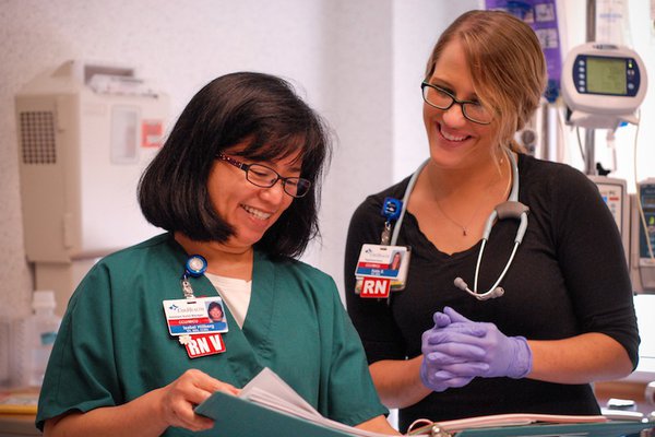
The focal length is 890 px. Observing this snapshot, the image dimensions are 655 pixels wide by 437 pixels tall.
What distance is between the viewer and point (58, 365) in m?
1.30

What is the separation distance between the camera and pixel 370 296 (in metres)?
1.75

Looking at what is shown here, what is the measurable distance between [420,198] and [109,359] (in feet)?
2.66

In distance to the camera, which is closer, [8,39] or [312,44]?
[8,39]

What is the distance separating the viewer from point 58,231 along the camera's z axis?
257 centimetres

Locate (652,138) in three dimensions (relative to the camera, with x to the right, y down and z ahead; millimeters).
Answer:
(1348, -333, 3691)

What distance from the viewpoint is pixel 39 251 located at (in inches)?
103

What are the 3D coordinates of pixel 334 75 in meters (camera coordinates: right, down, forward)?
(0.03, -0.66, 4.14)

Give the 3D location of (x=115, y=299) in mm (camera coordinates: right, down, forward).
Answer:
(-314, 120, 1316)

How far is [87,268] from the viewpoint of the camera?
2.65 m

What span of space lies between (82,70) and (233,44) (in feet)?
3.52

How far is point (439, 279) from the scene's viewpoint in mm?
1730

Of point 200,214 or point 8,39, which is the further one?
point 8,39

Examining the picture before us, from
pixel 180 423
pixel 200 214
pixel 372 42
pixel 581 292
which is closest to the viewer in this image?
pixel 180 423

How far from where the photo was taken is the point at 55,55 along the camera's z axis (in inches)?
108

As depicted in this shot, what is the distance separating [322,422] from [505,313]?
0.67 metres

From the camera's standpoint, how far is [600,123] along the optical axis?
8.77 feet

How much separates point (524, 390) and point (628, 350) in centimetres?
21

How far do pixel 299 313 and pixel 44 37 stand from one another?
5.40 ft

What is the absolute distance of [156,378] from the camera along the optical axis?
51.4 inches

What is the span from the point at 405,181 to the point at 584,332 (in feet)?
1.60

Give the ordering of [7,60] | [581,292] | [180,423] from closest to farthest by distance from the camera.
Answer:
1. [180,423]
2. [581,292]
3. [7,60]

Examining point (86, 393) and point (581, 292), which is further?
point (581, 292)
